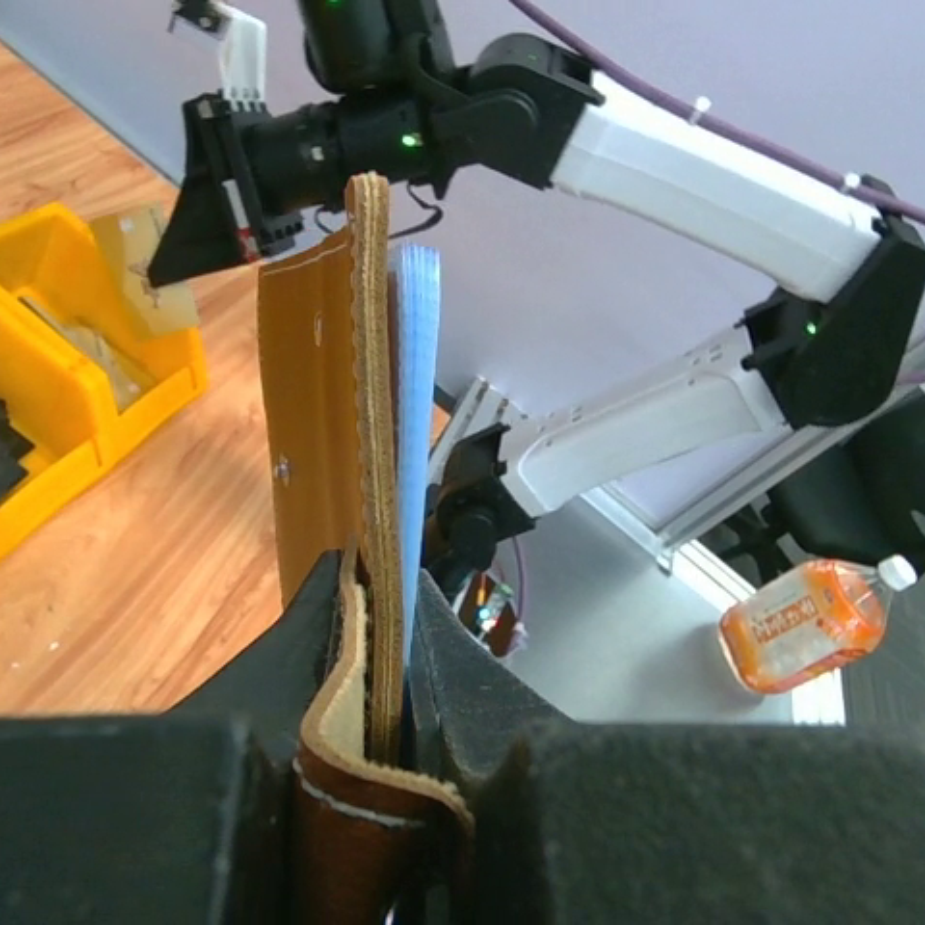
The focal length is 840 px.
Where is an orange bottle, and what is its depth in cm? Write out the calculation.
Position in the image: (806, 625)
Opposite edges: (726, 657), (914, 572)
Size in pixels = sqrt((914 - 726)**2 + (657 - 572)**2) = 206 px
Physical size ~ 20.2 cm
Depth = focal length * physical size / size in pixels = 840 * 20.2 / 206 = 82.4 cm
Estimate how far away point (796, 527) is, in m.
2.272
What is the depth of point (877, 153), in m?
0.709
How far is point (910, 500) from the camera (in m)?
2.348
